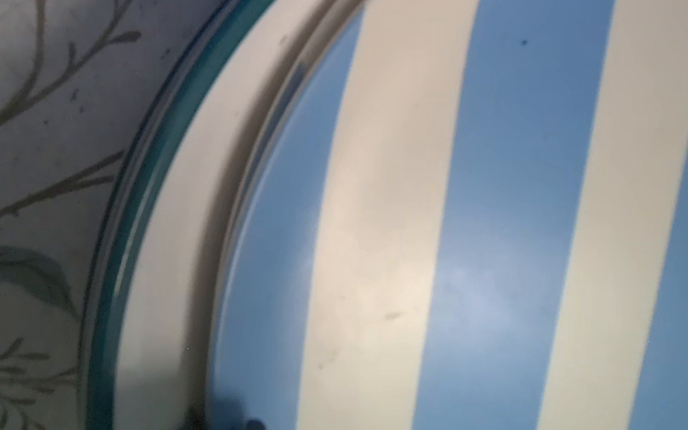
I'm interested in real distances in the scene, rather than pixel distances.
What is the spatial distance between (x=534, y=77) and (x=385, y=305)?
0.056m

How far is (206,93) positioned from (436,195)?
55 mm

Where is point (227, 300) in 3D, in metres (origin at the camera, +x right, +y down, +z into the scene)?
(-0.021, 0.014, 0.085)

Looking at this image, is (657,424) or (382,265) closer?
(382,265)

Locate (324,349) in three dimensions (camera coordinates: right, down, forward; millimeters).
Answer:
(-5, 25, 102)

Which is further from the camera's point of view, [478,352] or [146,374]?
[478,352]

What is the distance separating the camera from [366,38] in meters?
0.089

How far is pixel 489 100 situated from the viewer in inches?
4.33

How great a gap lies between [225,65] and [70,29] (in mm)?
43

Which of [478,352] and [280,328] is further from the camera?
[478,352]

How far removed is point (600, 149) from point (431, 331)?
5.7 cm

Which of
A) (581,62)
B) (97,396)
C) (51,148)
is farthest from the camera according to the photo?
(581,62)

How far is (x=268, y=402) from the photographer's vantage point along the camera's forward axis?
97 mm

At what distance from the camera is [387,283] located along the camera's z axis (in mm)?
107

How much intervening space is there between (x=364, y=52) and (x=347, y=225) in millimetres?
31

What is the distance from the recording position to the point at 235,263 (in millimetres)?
84

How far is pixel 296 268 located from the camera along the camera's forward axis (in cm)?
9.4

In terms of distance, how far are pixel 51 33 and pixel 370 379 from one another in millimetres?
97

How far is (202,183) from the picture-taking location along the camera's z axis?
77 mm

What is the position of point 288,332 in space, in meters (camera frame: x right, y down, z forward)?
(-0.012, 0.021, 0.096)

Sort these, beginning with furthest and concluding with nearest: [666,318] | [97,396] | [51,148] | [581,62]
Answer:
[666,318] → [581,62] → [51,148] → [97,396]

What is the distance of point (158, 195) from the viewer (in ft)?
0.233

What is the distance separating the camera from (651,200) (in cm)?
14.3
